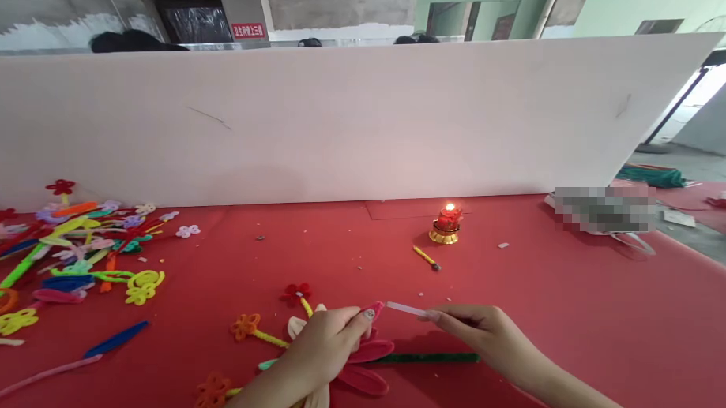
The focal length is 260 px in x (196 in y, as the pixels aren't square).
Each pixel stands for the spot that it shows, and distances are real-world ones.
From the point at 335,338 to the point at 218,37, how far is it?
14.139 ft

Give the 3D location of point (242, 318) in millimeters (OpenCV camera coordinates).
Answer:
(-162, 203, 341)

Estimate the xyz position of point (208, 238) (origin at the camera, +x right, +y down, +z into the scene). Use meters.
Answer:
(-0.313, 0.091, 0.503)

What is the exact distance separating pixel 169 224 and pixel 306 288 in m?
0.384

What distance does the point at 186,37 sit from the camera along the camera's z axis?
2.955 meters

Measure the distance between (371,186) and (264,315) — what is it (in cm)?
39.8

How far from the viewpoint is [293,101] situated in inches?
22.08

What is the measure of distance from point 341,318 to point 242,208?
17.68 inches

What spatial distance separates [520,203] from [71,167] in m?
1.114

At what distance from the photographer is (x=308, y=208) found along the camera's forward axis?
1.993 ft

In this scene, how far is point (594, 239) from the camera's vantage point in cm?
51.0

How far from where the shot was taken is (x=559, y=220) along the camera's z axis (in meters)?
0.562

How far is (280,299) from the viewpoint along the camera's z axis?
37.3cm

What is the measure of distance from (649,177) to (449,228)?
104.85 inches

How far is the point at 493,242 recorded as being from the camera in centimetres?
49.6

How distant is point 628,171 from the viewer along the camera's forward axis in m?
2.242

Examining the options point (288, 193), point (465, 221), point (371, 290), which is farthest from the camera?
point (288, 193)

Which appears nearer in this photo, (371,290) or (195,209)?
(371,290)

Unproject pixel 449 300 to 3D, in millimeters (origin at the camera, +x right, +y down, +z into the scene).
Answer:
(123, 182, 384)

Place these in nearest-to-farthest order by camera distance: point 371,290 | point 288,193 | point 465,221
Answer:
1. point 371,290
2. point 465,221
3. point 288,193

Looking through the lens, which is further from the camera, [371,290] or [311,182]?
[311,182]

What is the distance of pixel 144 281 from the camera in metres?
0.398

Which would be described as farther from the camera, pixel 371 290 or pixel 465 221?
pixel 465 221
